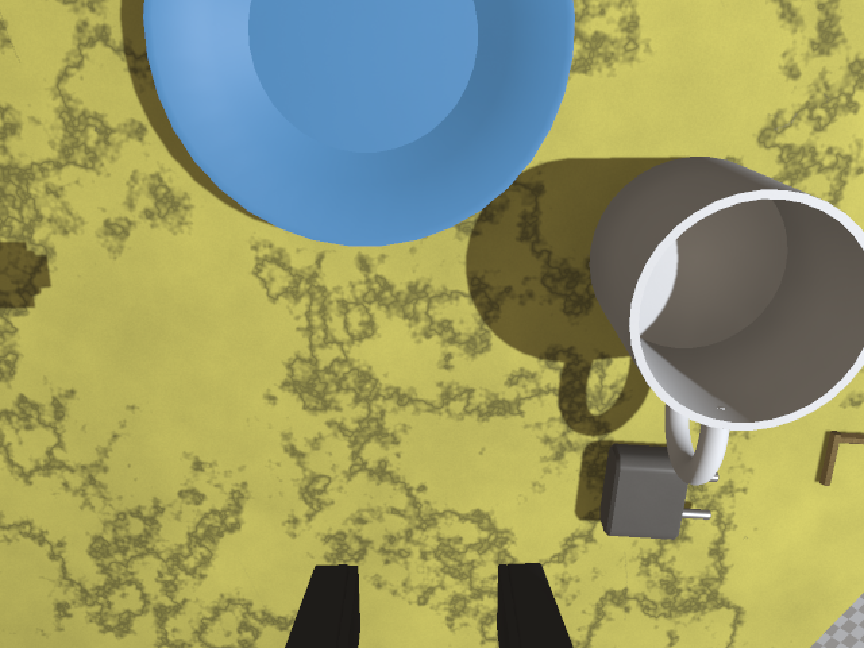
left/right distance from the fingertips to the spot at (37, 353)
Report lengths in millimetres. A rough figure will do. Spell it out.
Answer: one hundred sixty-eight millimetres to the left
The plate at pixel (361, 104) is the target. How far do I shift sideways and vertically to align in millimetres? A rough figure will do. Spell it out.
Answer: twenty-five millimetres to the left; sixty-two millimetres up
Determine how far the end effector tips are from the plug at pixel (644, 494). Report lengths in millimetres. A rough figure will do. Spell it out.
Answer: two hundred fifty-two millimetres
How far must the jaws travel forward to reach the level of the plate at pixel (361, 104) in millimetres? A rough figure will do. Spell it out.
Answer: two hundred twenty-six millimetres
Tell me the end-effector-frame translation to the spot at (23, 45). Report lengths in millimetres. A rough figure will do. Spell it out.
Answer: one hundred fifty-five millimetres to the left; eighty-four millimetres up; two hundred thirty-one millimetres forward
